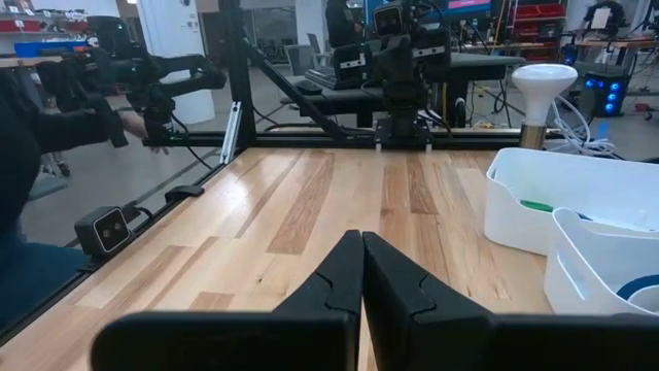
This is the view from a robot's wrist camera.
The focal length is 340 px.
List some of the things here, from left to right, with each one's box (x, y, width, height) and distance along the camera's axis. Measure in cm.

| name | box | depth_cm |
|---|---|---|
| black cube camera | [74, 207, 58, 53] | 39.6 |
| white plastic bin | [484, 148, 175, 108] | 42.1 |
| white funnel | [512, 64, 66, 63] | 54.0 |
| red storage bin | [515, 23, 24, 14] | 468.9 |
| white plastic bin | [544, 208, 115, 107] | 24.2 |
| black computer tower | [580, 72, 50, 45] | 415.3 |

